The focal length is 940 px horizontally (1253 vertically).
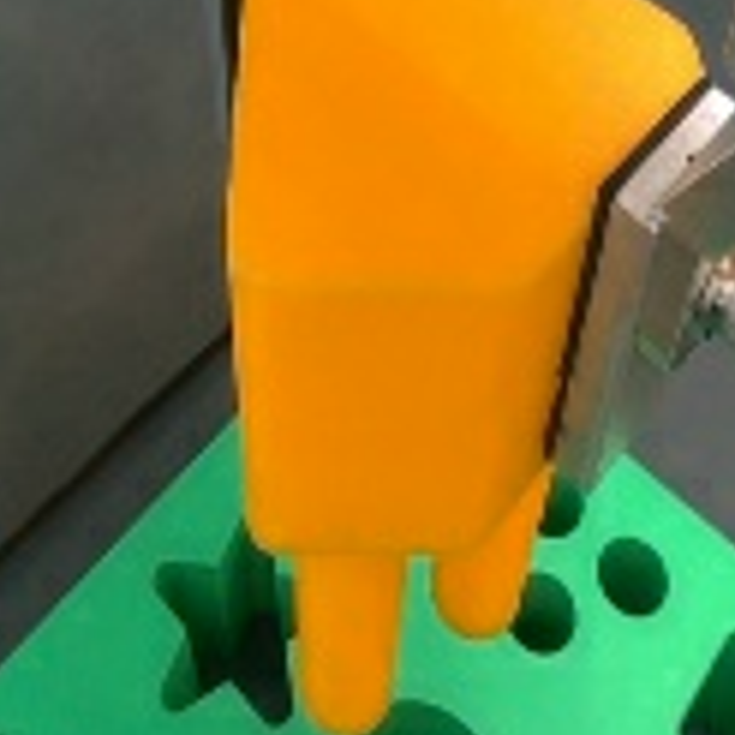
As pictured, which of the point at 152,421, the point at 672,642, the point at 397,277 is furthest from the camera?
the point at 152,421

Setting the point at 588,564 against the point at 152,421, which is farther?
the point at 152,421

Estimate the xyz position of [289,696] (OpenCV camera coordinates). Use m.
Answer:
(-0.027, 0.085, 0.317)

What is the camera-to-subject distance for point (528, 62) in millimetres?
120

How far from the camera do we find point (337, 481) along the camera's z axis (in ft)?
0.39

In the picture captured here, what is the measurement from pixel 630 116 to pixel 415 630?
7.21 inches

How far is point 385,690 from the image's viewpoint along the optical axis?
17.1cm

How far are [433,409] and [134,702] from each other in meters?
0.18

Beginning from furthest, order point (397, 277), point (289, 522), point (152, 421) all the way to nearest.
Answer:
point (152, 421)
point (289, 522)
point (397, 277)

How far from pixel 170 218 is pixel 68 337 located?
0.06 metres

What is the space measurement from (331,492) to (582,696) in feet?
0.56

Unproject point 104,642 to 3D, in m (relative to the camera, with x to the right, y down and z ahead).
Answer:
(-0.078, 0.061, 0.273)

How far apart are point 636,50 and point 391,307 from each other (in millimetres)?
45

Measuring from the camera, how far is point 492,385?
110mm

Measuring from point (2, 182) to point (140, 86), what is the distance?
0.204 feet

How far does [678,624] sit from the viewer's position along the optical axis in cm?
27.9

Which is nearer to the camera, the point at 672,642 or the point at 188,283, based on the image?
the point at 672,642

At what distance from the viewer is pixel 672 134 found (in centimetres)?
10.9

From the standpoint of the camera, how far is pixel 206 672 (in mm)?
317

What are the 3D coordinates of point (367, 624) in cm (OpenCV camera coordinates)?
(0.0, 3.2, 15.4)

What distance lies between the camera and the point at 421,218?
0.11 metres

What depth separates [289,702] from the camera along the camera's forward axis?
0.32 m

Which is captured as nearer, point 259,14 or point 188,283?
point 259,14
